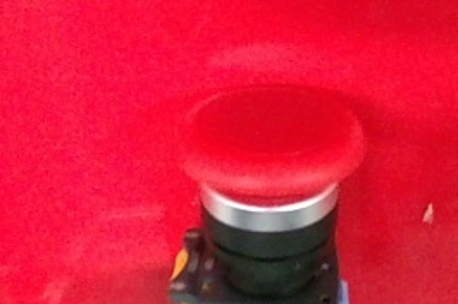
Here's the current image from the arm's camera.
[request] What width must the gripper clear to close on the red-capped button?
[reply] 1.6 inches
